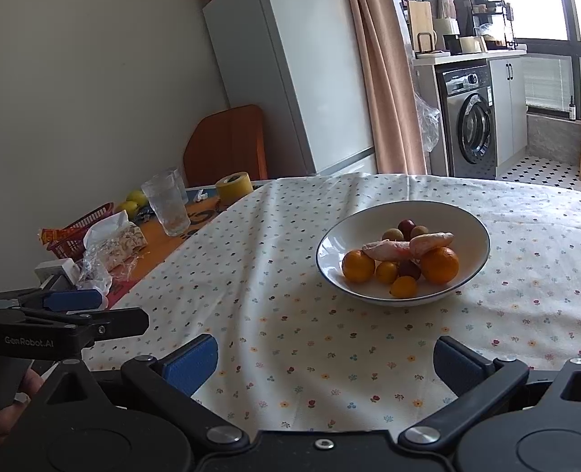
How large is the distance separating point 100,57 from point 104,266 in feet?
3.500

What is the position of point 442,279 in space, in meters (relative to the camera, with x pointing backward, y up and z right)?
(-0.325, -0.045, 0.159)

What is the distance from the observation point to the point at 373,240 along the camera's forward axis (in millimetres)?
449

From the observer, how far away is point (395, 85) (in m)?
1.262

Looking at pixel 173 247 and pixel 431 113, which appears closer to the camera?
pixel 173 247

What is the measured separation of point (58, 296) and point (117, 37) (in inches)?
55.09

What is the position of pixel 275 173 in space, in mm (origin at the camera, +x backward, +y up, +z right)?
(-1422, 265, -66)

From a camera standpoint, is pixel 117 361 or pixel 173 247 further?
pixel 173 247

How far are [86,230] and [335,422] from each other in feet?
2.553

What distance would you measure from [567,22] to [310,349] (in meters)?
2.886

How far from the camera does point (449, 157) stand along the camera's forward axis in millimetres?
1661

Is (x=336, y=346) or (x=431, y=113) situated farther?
(x=431, y=113)

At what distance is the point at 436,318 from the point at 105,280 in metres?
0.587

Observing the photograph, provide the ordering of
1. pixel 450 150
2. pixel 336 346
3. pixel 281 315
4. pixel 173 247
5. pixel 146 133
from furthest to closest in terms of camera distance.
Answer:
pixel 450 150 > pixel 146 133 > pixel 173 247 > pixel 281 315 > pixel 336 346

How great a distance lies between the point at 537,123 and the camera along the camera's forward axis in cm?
206.1

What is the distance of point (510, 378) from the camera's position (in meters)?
0.067

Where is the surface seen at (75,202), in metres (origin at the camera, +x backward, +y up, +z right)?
(-1.226, 0.157, -0.924)

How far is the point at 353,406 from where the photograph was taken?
254 millimetres

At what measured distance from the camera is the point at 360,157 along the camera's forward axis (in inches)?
53.23

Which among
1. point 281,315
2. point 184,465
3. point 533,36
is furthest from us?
point 533,36

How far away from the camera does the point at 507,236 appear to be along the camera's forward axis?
0.381 metres

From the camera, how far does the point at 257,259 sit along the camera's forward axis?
1.614 feet

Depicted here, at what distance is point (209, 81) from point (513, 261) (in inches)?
58.98
